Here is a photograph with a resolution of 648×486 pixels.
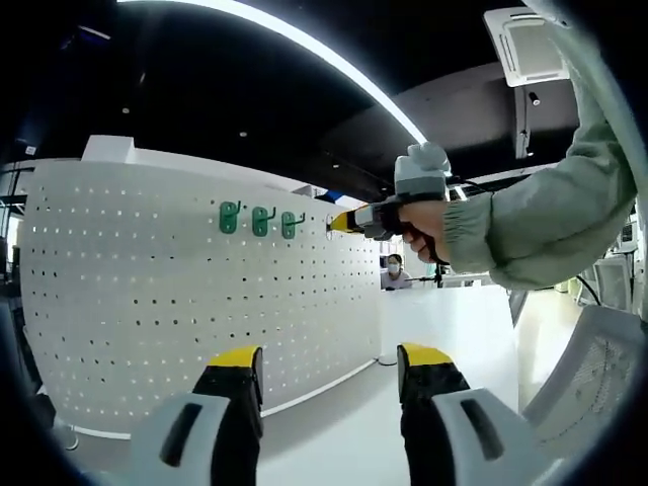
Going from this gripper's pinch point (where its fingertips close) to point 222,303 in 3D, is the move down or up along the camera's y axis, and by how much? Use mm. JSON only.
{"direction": "down", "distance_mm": 22}

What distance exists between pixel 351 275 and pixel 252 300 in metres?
0.22

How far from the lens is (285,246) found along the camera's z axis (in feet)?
1.09

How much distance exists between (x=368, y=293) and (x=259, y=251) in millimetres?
280

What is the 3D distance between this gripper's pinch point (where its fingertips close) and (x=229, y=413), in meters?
0.08

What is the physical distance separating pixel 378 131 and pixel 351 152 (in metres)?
0.63

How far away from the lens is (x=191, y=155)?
2.33 meters

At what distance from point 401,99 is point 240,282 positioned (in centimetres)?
278.8

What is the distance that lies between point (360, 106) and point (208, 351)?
2798 mm

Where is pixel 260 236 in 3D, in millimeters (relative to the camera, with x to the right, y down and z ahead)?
(-98, -16, 302)

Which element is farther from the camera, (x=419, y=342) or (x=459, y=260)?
(x=419, y=342)

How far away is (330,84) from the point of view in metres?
1.84

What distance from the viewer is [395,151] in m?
3.25

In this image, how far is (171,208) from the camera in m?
0.21

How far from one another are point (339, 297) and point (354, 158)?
3.42 meters

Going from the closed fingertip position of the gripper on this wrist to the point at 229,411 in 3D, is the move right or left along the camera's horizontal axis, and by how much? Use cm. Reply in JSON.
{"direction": "left", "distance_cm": 3.2}

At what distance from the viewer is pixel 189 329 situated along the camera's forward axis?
0.697 ft

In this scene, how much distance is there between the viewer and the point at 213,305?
0.24 m

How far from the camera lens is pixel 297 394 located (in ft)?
1.02

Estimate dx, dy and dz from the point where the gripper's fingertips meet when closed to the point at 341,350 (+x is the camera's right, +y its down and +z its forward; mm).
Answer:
(30, 160, 277)

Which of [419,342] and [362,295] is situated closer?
[362,295]

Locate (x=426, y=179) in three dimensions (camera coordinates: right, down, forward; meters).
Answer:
(0.115, -0.079, 0.224)

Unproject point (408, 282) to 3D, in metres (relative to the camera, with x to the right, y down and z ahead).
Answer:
(0.897, 0.394, 2.254)

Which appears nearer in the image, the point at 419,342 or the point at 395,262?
the point at 419,342

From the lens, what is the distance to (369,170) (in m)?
3.83

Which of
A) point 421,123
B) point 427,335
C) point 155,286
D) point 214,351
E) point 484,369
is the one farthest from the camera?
point 421,123

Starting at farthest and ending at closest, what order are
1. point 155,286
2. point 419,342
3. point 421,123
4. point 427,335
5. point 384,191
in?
point 384,191 → point 421,123 → point 427,335 → point 419,342 → point 155,286
